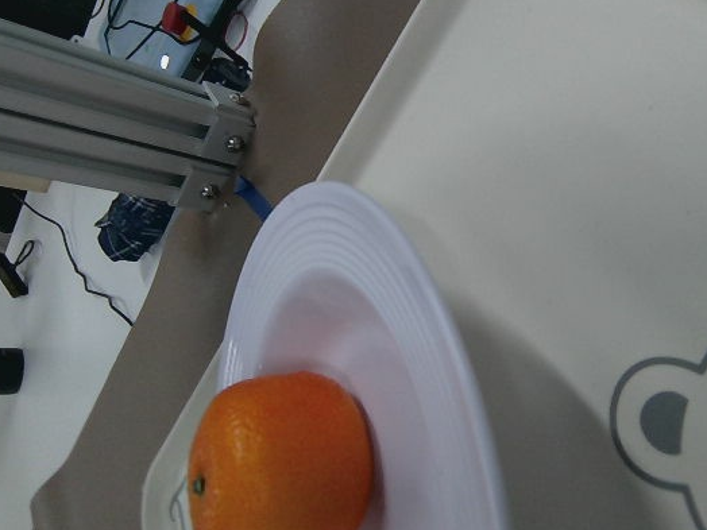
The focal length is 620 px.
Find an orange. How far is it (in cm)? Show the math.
Position in the image: (282, 471)
Edges: (187, 485), (375, 466)
Apparent size = √((375 − 187)² + (485 − 466)²) = 189 px
Actual size ≈ 6.0 cm
Depth = focal length × actual size ÷ apparent size = 620 × 6.0 ÷ 189 = 19.7 cm
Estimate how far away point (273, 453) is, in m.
0.189
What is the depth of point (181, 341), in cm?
37.6
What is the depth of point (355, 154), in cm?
27.8
